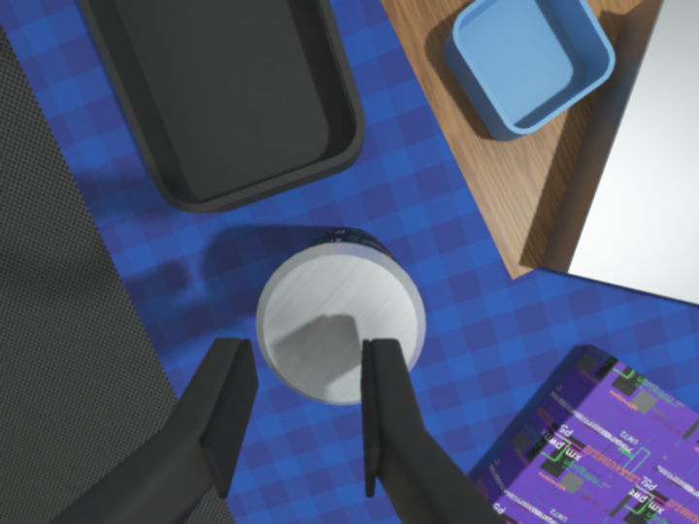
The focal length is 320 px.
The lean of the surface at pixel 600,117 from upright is 0 deg.
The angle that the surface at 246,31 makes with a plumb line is 90 deg.
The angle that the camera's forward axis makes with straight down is 9 deg.
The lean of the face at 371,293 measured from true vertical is 90 deg.
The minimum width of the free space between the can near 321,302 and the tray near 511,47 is 11 centimeters.
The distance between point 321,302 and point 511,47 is 22 centimeters.
